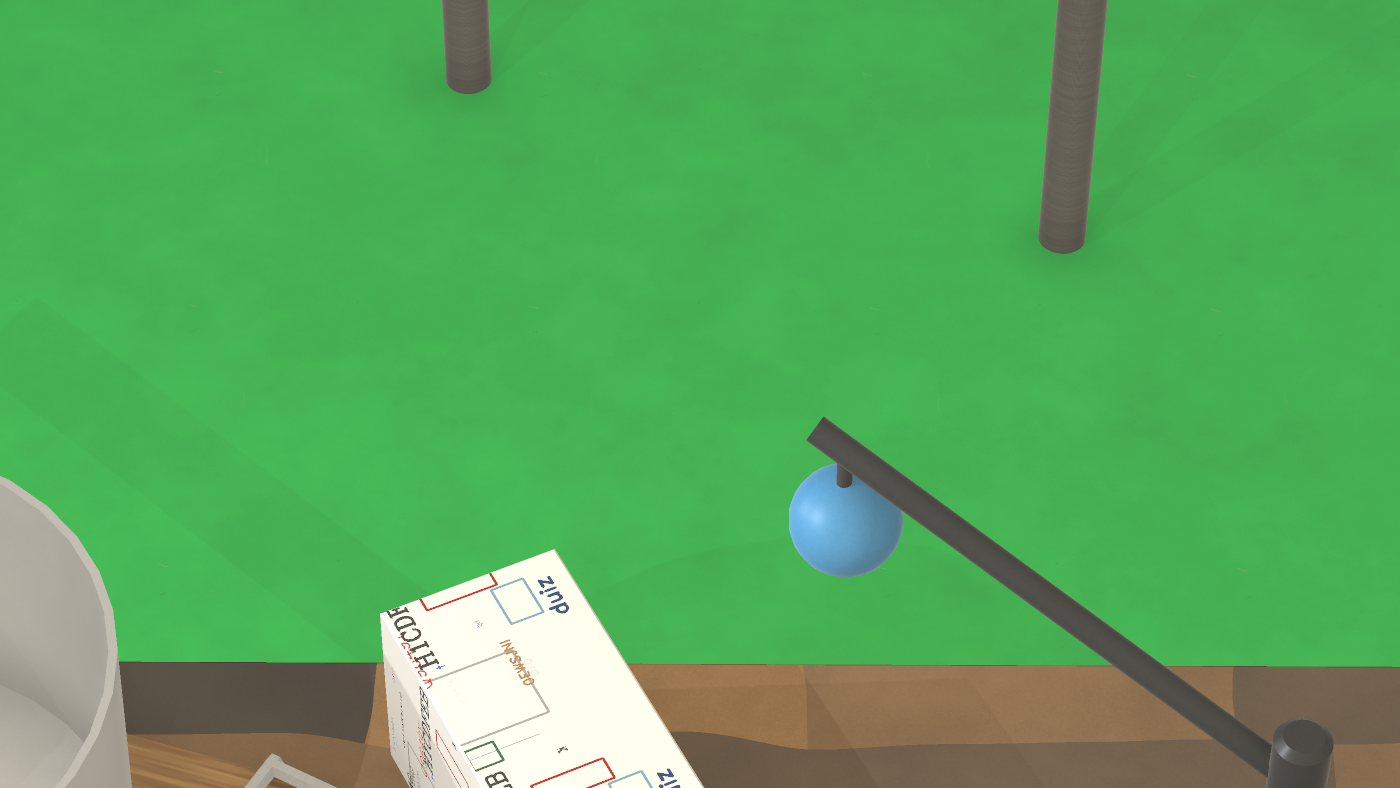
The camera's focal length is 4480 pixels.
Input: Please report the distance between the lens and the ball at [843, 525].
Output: The z-distance from the camera to the ball at [843, 525] is 1.02 m.
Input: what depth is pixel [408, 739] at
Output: From the lens, pixel [408, 739] is about 1.53 m away.
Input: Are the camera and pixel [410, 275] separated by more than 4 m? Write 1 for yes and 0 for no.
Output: 0
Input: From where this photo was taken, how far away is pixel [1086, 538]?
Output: The camera sees pixel [1086, 538] at a depth of 2.49 m.
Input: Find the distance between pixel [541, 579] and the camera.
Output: The distance from the camera to pixel [541, 579] is 1.51 m.
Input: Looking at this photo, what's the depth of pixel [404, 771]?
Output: In this image, the depth of pixel [404, 771] is roughly 1.55 m.
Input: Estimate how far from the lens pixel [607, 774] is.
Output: From the viewpoint of this photo, pixel [607, 774] is 1.46 m away.
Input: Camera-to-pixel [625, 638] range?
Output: Pixel [625, 638] sits 2.44 m from the camera.
